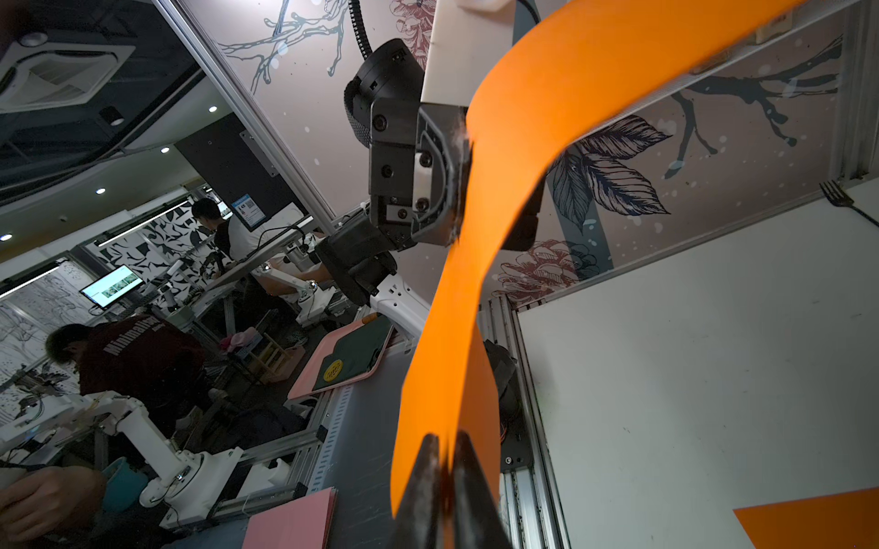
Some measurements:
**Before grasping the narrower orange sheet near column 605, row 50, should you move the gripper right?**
yep

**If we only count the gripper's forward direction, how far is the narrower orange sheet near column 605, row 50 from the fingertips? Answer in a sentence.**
Measured along the approach axis, the fingertips are short of the narrower orange sheet near column 605, row 50 by 15 mm.

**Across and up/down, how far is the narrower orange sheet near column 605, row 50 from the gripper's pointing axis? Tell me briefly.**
Move 34 mm right and 98 mm up.

